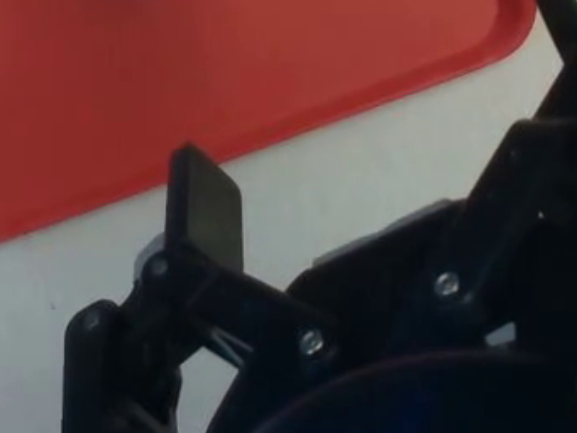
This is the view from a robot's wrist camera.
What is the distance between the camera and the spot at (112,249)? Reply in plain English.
It's 23.8 inches away.
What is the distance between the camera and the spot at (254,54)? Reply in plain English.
It's 22.2 inches away.
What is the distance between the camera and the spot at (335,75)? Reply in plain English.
It's 22.5 inches away.
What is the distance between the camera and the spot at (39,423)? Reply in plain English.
It's 25.4 inches away.
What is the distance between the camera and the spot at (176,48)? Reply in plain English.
It's 22.1 inches away.
